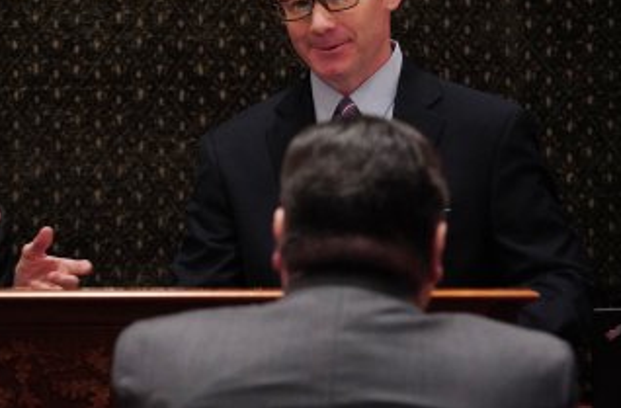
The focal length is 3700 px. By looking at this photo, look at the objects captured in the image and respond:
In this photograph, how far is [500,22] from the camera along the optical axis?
1171 cm

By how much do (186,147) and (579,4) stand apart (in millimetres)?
1331

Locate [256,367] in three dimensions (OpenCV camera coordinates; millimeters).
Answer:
(-64, 196, 4430)

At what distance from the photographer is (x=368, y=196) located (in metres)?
4.60

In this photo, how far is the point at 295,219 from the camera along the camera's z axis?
4.66 m

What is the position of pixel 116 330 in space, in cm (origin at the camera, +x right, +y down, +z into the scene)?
(-36, 23, 681)

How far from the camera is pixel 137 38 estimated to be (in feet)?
38.9

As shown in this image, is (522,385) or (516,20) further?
(516,20)

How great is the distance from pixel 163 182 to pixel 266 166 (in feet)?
12.7

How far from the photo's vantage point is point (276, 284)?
7.67m

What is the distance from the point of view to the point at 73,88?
11.9 meters

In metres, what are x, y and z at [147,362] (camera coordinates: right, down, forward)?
(-0.20, 0.20, 4.58)

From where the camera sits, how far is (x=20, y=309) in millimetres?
6769

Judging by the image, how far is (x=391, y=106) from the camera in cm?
815

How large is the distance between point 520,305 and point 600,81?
5051 millimetres

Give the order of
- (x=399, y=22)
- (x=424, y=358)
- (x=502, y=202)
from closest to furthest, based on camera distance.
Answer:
(x=424, y=358), (x=502, y=202), (x=399, y=22)

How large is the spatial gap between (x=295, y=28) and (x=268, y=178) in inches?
14.6

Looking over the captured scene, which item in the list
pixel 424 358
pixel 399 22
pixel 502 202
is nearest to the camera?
pixel 424 358

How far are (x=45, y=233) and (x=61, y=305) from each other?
66 cm

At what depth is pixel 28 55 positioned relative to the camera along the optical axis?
11910 mm

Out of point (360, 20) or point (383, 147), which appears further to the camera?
point (360, 20)

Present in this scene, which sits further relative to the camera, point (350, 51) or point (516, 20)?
point (516, 20)

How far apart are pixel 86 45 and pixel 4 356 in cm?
514
